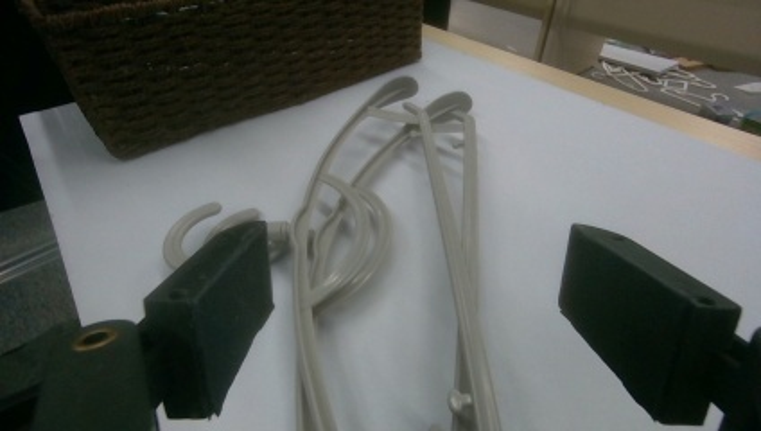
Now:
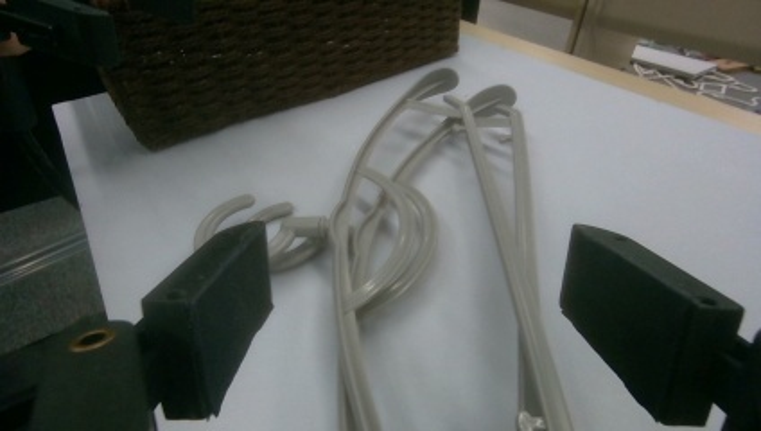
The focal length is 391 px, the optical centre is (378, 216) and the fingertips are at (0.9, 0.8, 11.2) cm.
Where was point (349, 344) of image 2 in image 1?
[305, 339]
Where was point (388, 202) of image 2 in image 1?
[348, 205]
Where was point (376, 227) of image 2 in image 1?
[336, 229]
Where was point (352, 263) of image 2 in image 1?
[312, 263]
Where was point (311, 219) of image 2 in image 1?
[274, 224]
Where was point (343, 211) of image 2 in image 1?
[304, 215]
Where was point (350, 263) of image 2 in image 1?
[310, 264]
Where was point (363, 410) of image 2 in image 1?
[317, 402]
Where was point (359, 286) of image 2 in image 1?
[317, 285]
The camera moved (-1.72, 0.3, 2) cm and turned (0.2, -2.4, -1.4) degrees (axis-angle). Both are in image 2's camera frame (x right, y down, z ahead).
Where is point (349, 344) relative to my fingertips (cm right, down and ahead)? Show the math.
Match in image 1: (305, 339)
Lens distortion: small
Corrected for the turn = (305, 339) rotated by (-0.2, 2.4, 1.4) degrees = (319, 338)
Disparity in x = 319 − 349 = -30 px
Pixels from centre = 319 − 378 = -59 px
Depth = (focal length × move right − pixels from centre × move ahead) ÷ disparity = (391 × (-1.72) − (-59) × 2) ÷ (-30) = (-672.52 − (-118)) ÷ (-30) = -554.52 ÷ (-30) = 18.5 cm
Right of the camera = (x − centre x) × depth ÷ focal length = (349 − 378) × 18.5 ÷ 391 = -1.4 cm
Down from the camera = (y − centre y) × depth ÷ focal length = (344 − 216) × 18.5 ÷ 391 = 6.1 cm
From the fingertips = (right, down, depth) − fingertips = (-1.4, 6.1, 18.5) − (0.9, 0.8, 11.2) = (-2.3, 5.3, 7.3) cm
Between the fingers? no
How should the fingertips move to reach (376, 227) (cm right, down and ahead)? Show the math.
Match in image 1: (336, 229)
Lens distortion: small
Corrected for the turn = (336, 229) rotated by (-0.2, 2.4, 1.4) degrees = (352, 229)
Disparity in x = 352 − 376 = -24 px
Pixels from centre = 352 − 378 = -26 px
Depth = (focal length × move right − pixels from centre × move ahead) ÷ disparity = (391 × (-1.72) − (-26) × 2) ÷ (-24) = (-672.52 − (-52)) ÷ (-24) = -620.52 ÷ (-24) = 25.9 cm
Right of the camera = (x − centre x) × depth ÷ focal length = (376 − 378) × 25.9 ÷ 391 = -0.1 cm
Down from the camera = (y − centre y) × depth ÷ focal length = (227 − 216) × 25.9 ÷ 391 = 0.7 cm
From the fingertips = (right, down, depth) − fingertips = (-0.1, 0.7, 25.9) − (0.9, 0.8, 11.2) = (-1.0, -0.1, 14.7) cm
Between the fingers? no
